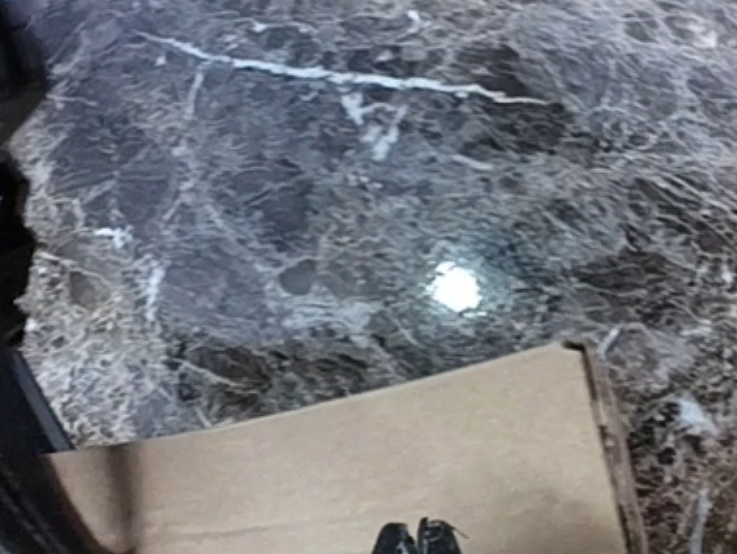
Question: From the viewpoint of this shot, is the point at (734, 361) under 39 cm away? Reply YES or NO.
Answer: YES

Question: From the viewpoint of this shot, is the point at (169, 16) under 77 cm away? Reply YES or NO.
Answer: YES

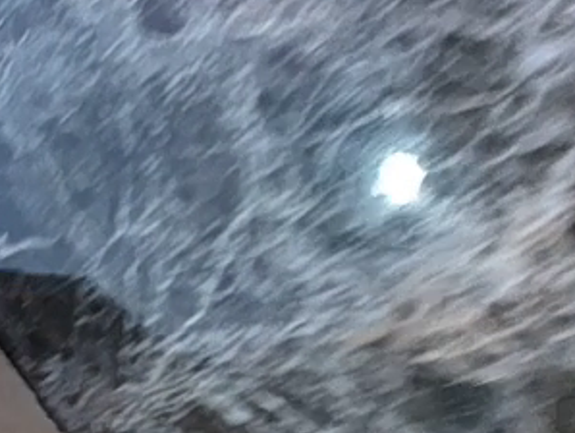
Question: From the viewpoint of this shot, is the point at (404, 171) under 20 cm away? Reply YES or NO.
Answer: YES

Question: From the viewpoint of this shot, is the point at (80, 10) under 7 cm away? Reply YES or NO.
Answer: NO

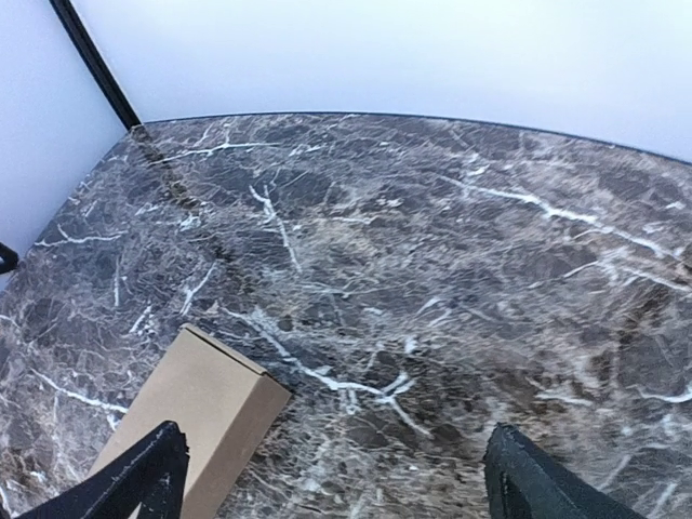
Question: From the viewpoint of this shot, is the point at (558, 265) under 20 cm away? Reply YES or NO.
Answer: NO

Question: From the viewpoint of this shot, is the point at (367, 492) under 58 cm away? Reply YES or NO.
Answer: YES

